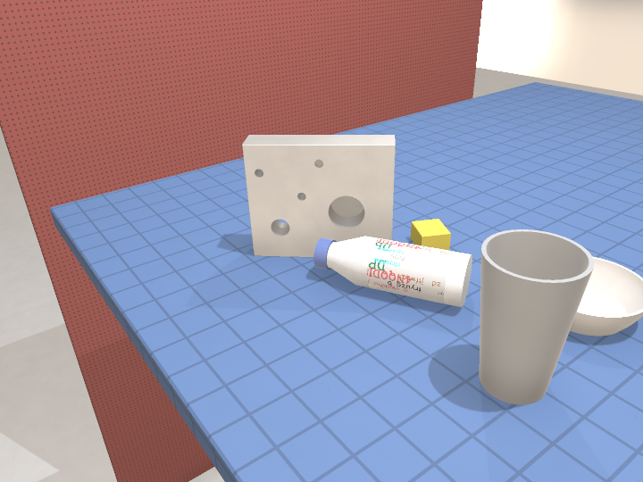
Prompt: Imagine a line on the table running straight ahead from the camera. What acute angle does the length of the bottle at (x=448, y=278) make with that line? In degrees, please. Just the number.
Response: 65

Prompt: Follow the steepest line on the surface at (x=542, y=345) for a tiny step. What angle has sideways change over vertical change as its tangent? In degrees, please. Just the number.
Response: 6

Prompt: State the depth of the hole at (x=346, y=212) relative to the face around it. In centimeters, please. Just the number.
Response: 3

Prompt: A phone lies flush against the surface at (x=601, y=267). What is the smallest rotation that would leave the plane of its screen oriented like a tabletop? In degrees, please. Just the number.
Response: 72

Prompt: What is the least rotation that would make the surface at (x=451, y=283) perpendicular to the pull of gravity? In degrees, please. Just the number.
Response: 69

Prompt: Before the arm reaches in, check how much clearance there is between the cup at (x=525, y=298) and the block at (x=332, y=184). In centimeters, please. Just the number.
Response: 16

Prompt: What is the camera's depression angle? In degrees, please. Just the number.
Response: 29

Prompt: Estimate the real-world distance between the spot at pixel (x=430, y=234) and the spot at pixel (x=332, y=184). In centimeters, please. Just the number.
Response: 12

